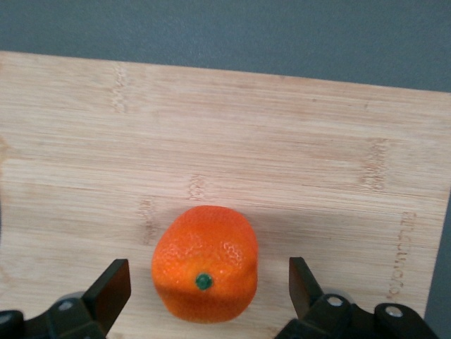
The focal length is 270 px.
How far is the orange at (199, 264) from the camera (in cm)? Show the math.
Actual size ≈ 6.0 cm
Edge pixels: (151, 264), (256, 264)
Size in pixels = 256 - 151 = 105 px
Distance = focal length × actual size / size in pixels = 270 × 6.0 / 105 = 15.4 cm
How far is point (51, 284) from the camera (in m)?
0.21
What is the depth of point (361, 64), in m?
0.19
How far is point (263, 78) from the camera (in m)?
0.19
